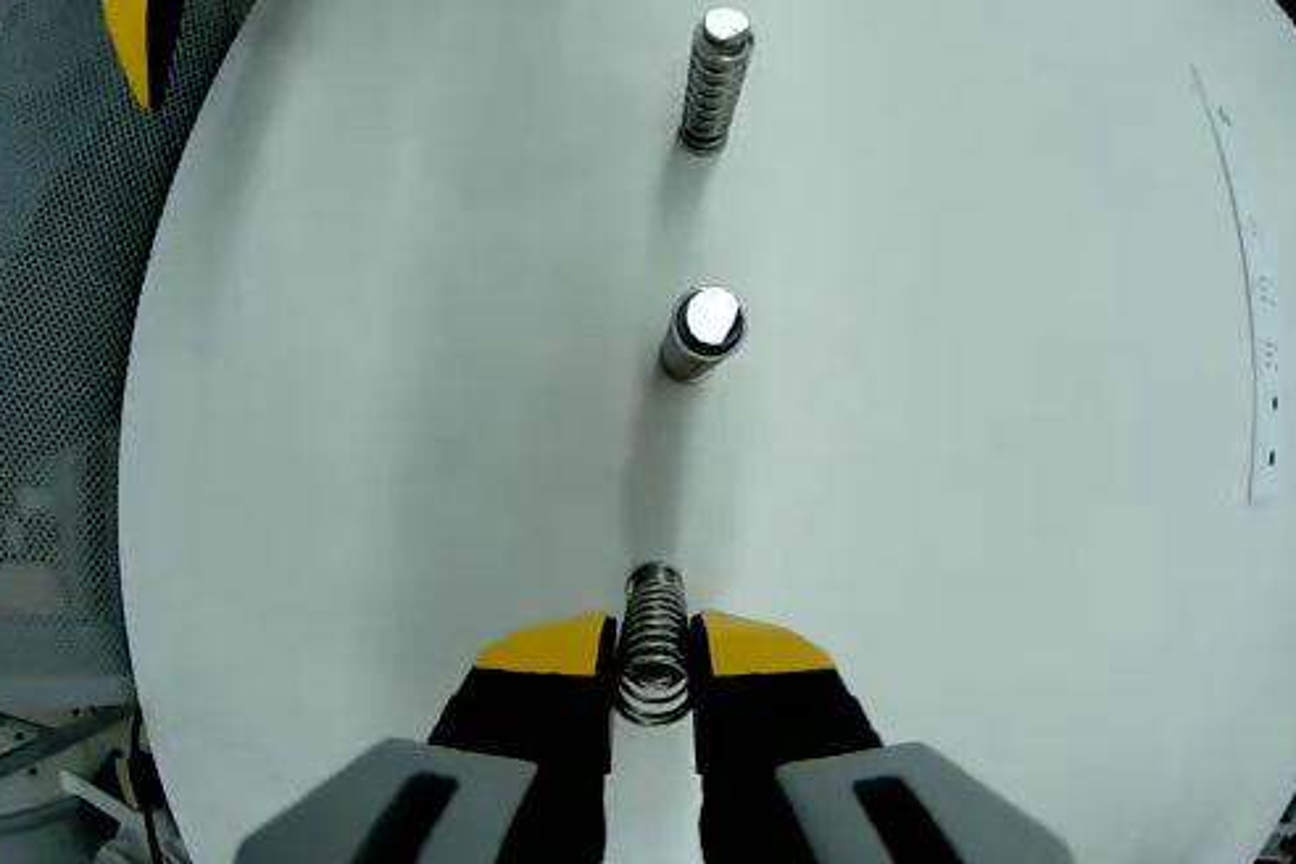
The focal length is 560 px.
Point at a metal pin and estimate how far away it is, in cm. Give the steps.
Pixel: (707, 325)
Edge pixels: (670, 319), (734, 351)
Size in the image = sqrt((734 - 670)^2 + (351 - 319)^2) = 72 px
Actual size ≈ 1.5 cm
Depth = focal length * actual size / size in the image = 560 * 1.5 / 72 = 11.7 cm
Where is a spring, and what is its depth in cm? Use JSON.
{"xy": [654, 691], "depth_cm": 9.7}
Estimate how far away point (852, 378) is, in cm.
16.9
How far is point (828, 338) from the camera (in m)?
0.170
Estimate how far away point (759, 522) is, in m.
0.162
